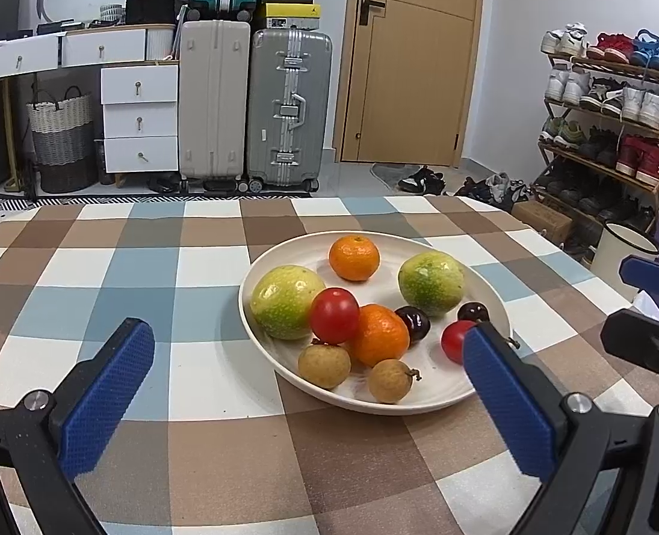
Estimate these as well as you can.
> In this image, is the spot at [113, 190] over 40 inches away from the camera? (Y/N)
Y
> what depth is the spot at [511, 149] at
98.5 inches
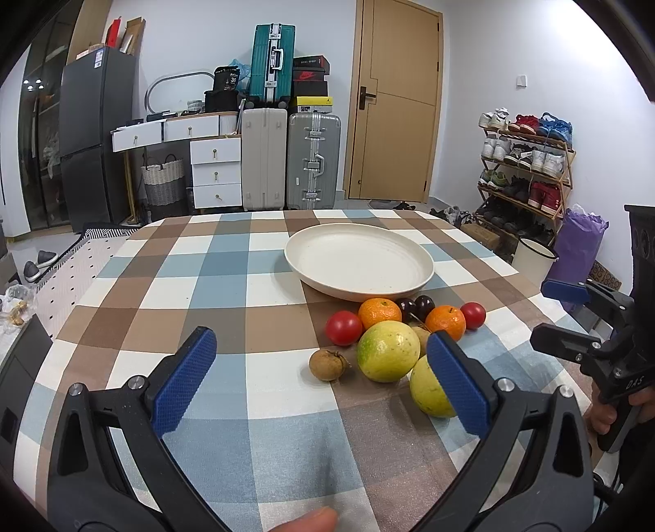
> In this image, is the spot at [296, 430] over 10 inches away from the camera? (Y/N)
N
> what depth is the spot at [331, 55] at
80.8 inches
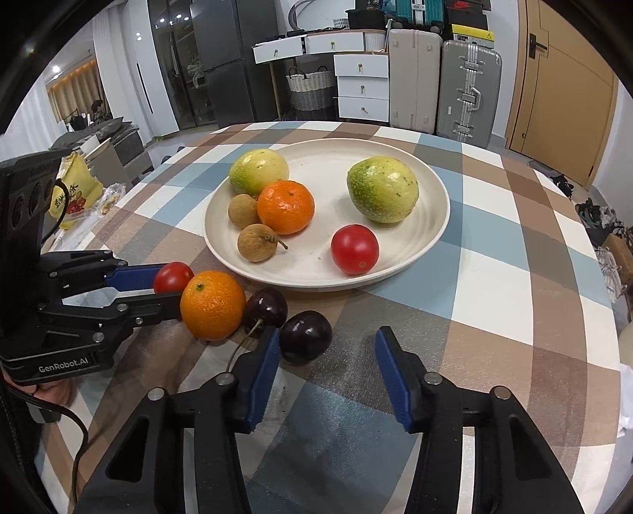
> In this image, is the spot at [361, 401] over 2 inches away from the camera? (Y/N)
Y
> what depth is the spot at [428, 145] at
12.3 inches
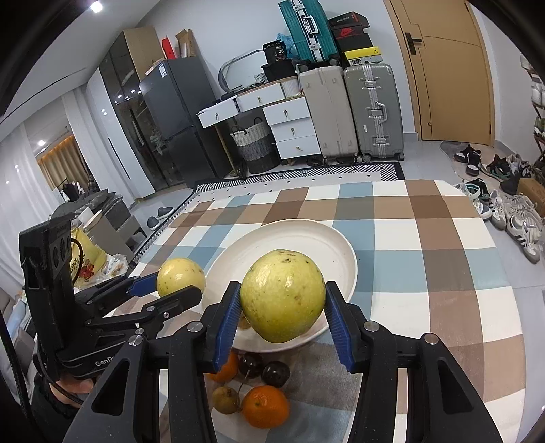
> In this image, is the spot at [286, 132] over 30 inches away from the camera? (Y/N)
Y
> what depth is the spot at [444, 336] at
6.2 inches
